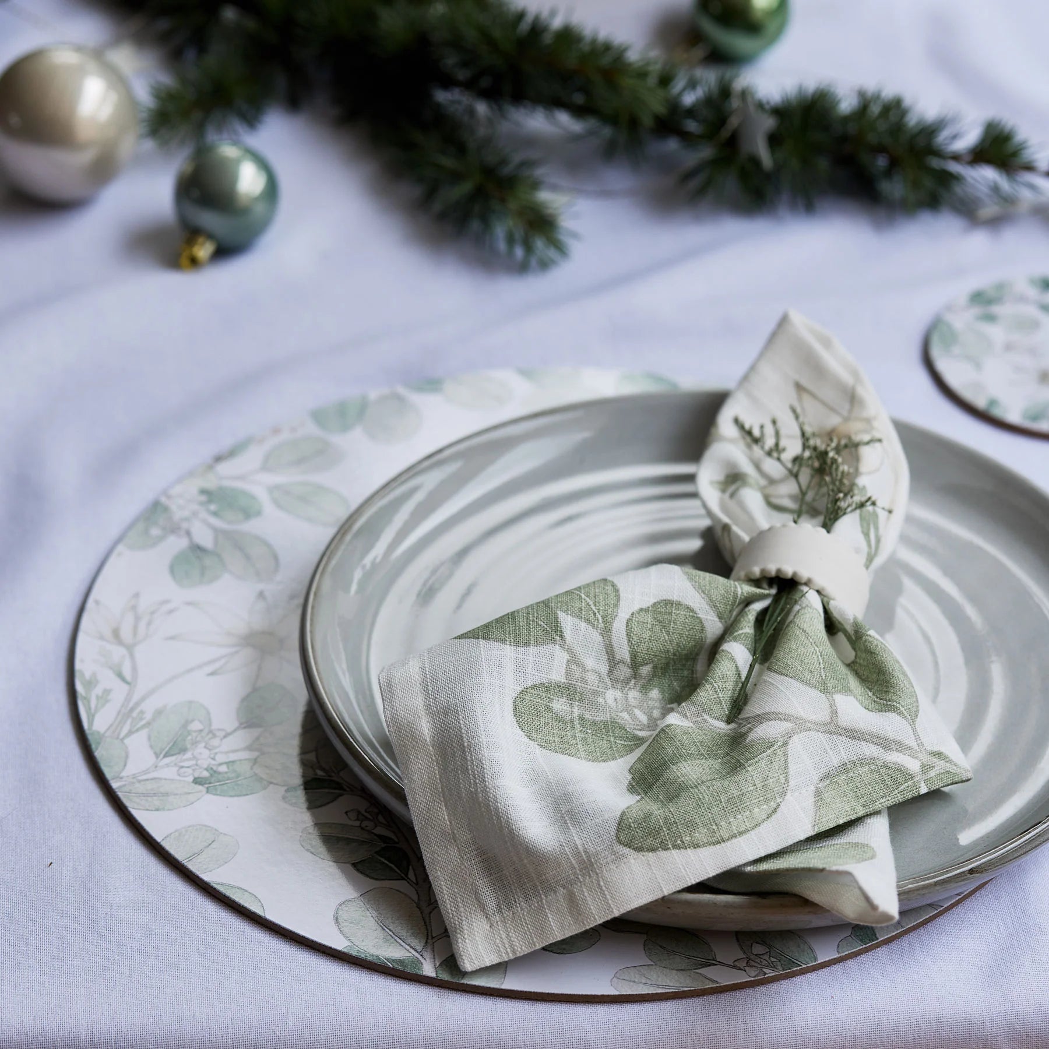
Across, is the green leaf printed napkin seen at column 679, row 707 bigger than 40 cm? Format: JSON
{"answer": false}
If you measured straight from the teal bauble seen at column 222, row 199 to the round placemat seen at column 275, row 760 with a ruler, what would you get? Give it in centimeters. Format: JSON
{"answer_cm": 29.4}
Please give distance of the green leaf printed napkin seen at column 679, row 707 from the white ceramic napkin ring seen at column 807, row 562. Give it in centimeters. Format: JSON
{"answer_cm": 6.3}
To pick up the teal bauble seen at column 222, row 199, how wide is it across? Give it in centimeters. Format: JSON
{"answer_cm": 4.2}
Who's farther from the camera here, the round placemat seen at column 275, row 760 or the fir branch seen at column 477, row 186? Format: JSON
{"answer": "fir branch"}
